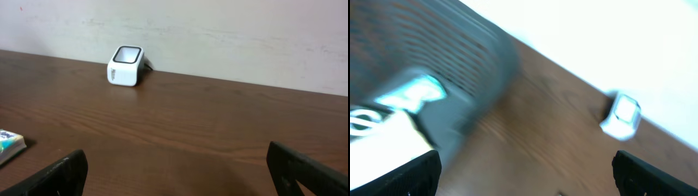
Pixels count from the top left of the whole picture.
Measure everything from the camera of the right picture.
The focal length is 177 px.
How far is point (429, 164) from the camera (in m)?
0.087
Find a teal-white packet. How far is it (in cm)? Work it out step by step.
Location: (418, 89)
Endpoints: (403, 84), (418, 111)
Apparent size = sqrt((418 - 403)**2 + (111 - 84)**2) = 31 px
Physical size ~ 7.4 cm
Distance from the camera = focal length * physical size / apparent size = 177 * 7.4 / 31 = 42.3 cm
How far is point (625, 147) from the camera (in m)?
0.590
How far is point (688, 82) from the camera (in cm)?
49.3
